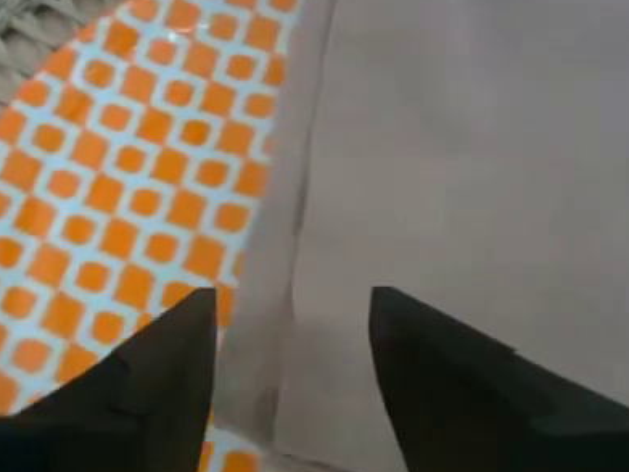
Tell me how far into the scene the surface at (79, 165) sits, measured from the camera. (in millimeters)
About 159 millimeters.
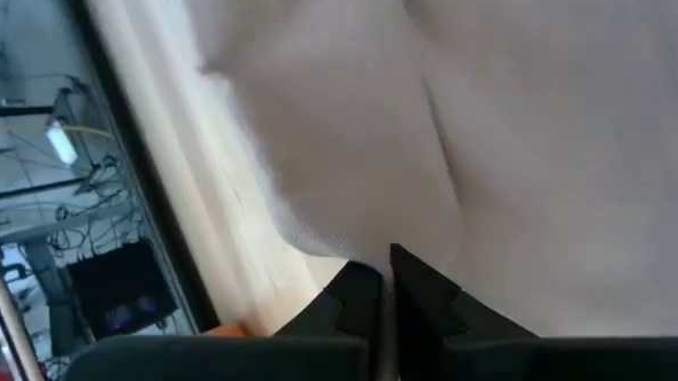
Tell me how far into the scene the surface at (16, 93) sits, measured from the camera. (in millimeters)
About 3097 millimeters.
